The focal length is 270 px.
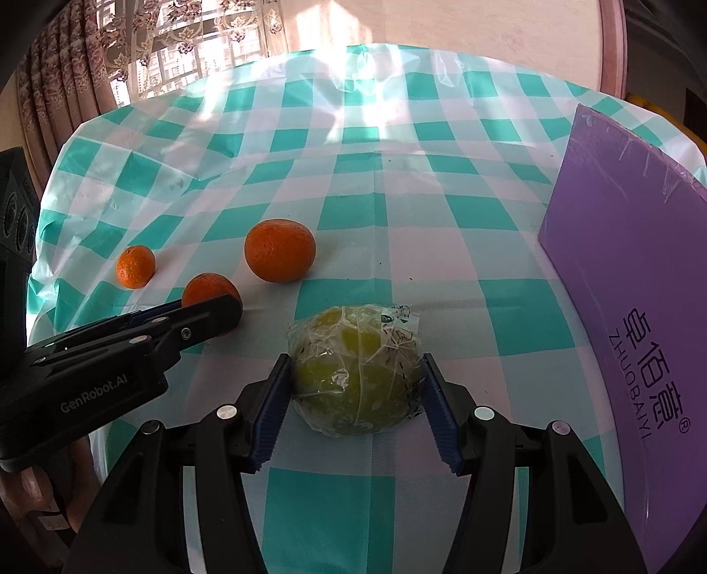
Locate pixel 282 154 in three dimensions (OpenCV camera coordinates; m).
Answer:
(-0.107, -0.204, 0.355)

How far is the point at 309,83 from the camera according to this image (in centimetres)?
37.3

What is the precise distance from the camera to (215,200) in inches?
10.91

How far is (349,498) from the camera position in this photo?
9.0cm

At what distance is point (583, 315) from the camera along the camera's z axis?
0.424 ft

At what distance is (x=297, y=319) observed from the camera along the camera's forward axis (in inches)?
6.10

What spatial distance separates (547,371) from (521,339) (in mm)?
25

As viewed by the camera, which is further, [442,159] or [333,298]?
[442,159]

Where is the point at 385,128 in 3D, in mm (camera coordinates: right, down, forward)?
(48, -264, 378)

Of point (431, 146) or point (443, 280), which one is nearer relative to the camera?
point (443, 280)

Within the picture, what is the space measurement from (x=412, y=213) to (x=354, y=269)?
82 millimetres

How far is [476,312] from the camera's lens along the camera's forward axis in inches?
5.81

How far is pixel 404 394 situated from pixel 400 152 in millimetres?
315

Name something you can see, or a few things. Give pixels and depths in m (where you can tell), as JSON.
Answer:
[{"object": "window", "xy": [176, 53]}, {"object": "purple box", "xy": [628, 282]}, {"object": "wrapped green fruit", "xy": [355, 379], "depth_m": 0.092}]

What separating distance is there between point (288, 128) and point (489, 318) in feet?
1.38

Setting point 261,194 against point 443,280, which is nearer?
point 443,280

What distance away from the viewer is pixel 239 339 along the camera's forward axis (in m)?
0.15

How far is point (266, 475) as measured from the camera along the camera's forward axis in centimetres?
9.8
